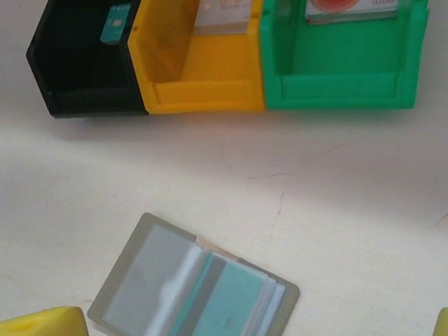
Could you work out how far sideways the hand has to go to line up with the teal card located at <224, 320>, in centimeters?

left by 2.7 centimeters

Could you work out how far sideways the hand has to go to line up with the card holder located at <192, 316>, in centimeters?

left by 5.3 centimeters

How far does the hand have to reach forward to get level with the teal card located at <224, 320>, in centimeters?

about 14.3 centimeters

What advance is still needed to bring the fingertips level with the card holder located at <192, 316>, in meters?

about 0.151 meters

